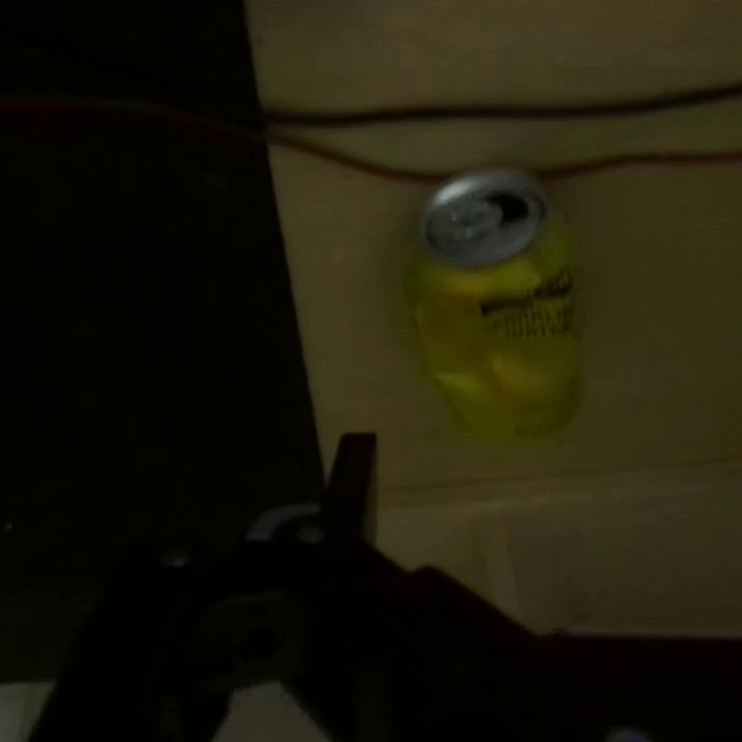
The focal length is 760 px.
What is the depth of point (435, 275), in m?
0.296
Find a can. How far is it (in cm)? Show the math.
Location: (492, 290)
Endpoints: (413, 307), (574, 303)
Size in the image = √((574 - 413)² + (307 - 303)²) = 161 px
True size ≈ 6.6 cm
Distance from the camera = focal length × true size / size in the image = 760 × 6.6 / 161 = 31.2 cm
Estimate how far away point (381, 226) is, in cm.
32.7
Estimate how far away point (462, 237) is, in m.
0.295
